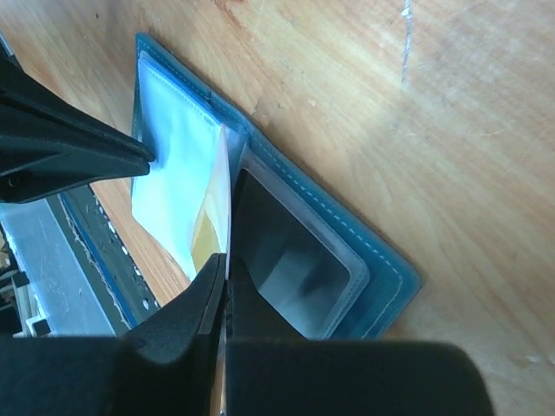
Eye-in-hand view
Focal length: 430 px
Compute the norm of the vector from the point at x=48, y=8 to the point at x=468, y=148. [cm]
30.3 centimeters

How far is the point at x=413, y=329 from me, looking through this camera? [cm]
12.8 centimeters

How much distance separates the camera from the point at x=390, y=69? [cm]
10.9 centimeters

Based on this photo, what's the distance between the point at x=426, y=253 and the point at x=413, y=329? [cm]
2.6 centimeters

Given the point at x=41, y=1 and the point at x=468, y=148, return the one farther from the camera.
the point at x=41, y=1

Camera-wise, the point at x=48, y=8 or the point at x=426, y=253, which is closer?
the point at x=426, y=253

What distance separates the point at x=269, y=310 from the camera? [cm]
9.3 centimeters

Not the pixel distance, the real one: how far is the point at x=41, y=1 from the point at x=269, y=310? [cm]
31.3 centimeters

